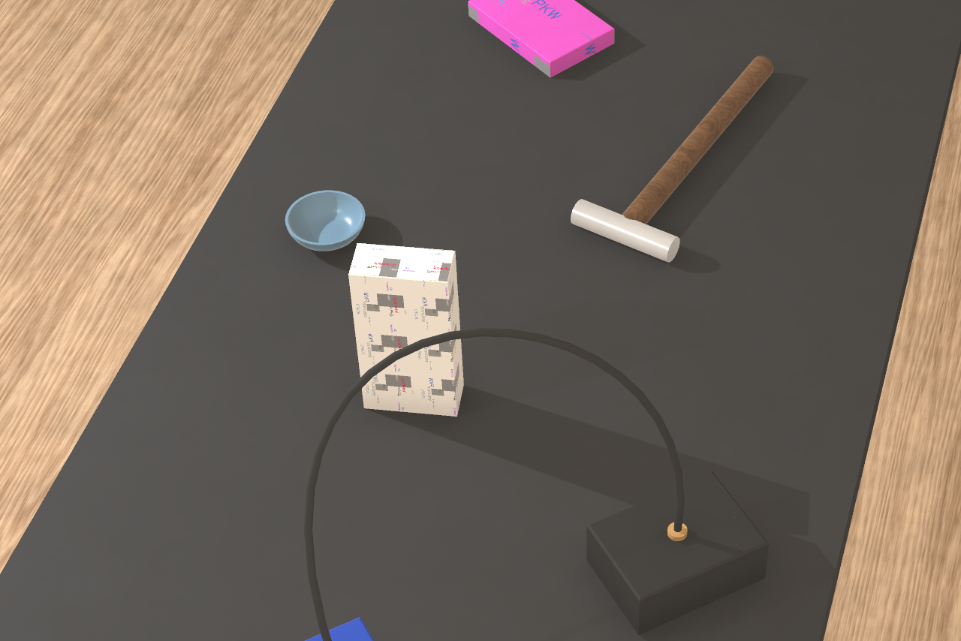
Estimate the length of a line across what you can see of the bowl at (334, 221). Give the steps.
Real size ≈ 7.8 cm
Opposite edges: (285, 221), (363, 221)
Size in pixels = 363 − 285 = 78 px
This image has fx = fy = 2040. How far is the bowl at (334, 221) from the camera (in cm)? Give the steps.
Distance = focal length × real size / size in pixels = 2040 × 7.8 / 78 = 204.0 cm
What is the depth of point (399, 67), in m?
2.252
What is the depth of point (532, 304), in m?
1.989
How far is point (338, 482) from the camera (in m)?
1.841
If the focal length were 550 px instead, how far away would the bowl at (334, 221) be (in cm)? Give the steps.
Distance = focal length × real size / size in pixels = 550 × 7.8 / 78 = 55.0 cm
